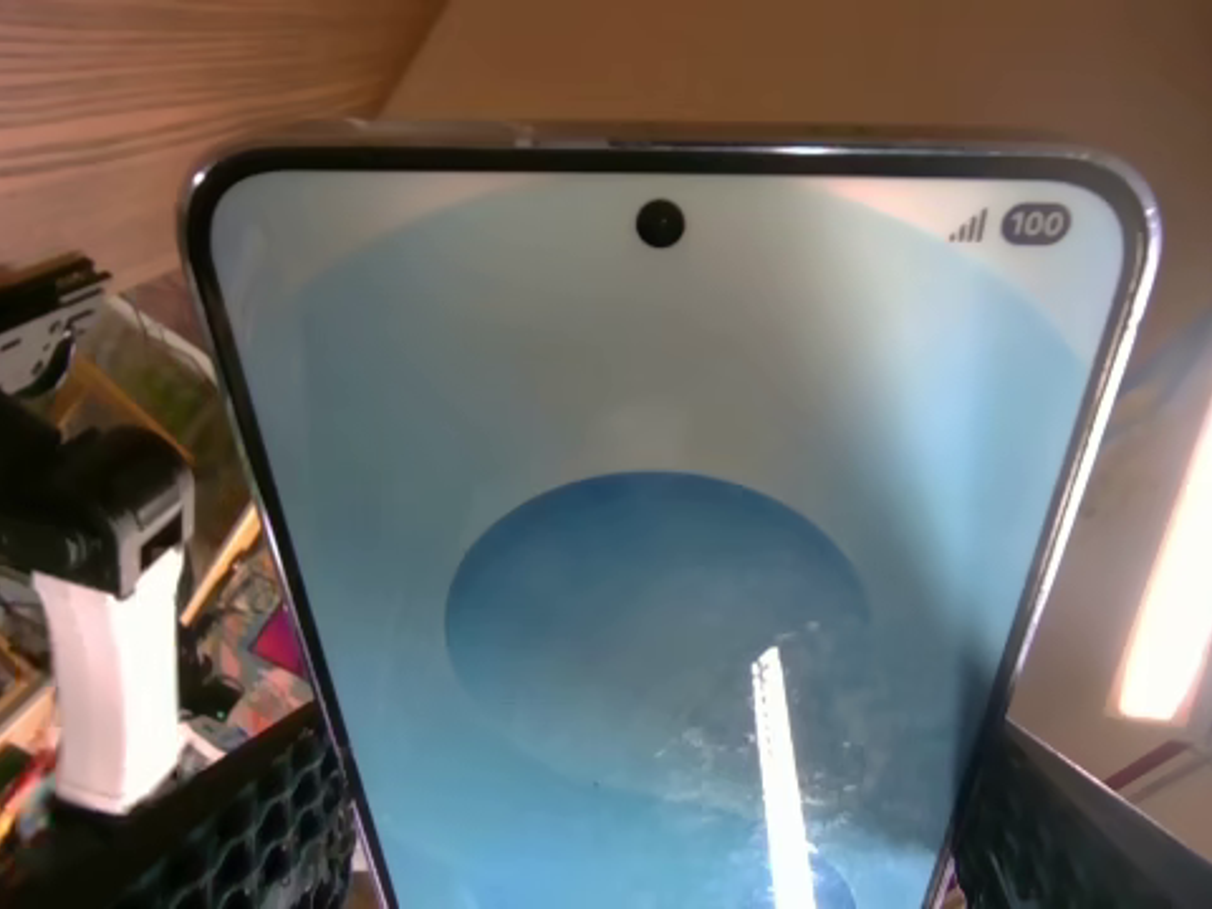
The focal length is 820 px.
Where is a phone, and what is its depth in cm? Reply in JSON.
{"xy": [670, 390], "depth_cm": 6.7}
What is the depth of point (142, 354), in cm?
195.8
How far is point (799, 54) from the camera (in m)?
0.771
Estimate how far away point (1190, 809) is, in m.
2.009
